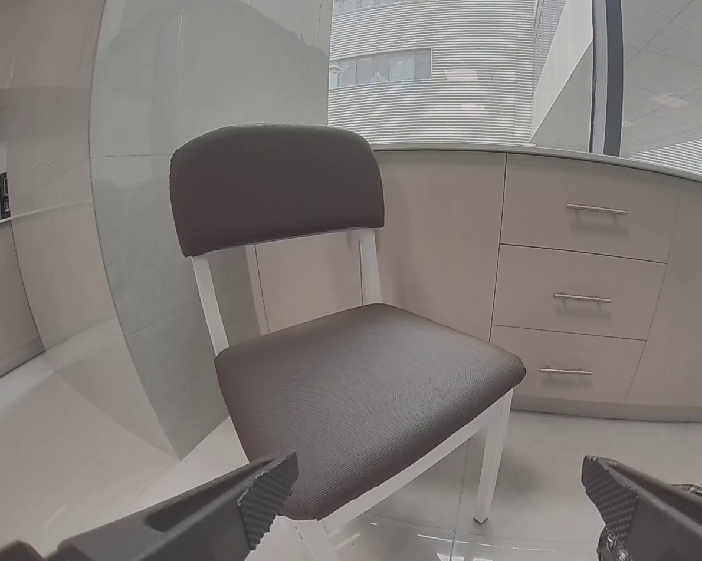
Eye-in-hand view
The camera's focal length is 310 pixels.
### Does the gap between the lens and the surface at <626, 445> exceed 300mm? Answer in JSON.
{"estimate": true}

### If you measured straight from the surface at <471, 312> to the surface at <623, 187> with a ruler, what would you get, in millimeters? Answer in JSON.
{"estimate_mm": 508}

### If I drew a straight line from the surface at <626, 445> to the surface at <699, 247>, how long would it be, in millimeters? Answer in JSON.
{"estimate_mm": 625}

### Could you tell me how far apart the surface at <630, 477> and the surface at <486, 65> really are, in millimeters? Answer in JSON.
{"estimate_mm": 1408}

### Is the surface at <284, 69> out past 2600mm from the camera? Answer in JSON.
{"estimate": false}

### In this picture, how far from the camera is the surface at <699, 247>, in millimeters? Answer in JSON.
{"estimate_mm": 438}

### Depth of the surface at <623, 187> from the viewer, in millimeters? Answer in JSON.
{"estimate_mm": 514}

### Find the depth of the surface at <630, 477>. Report lengths in millimeters. Answer in JSON.
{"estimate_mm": 48}

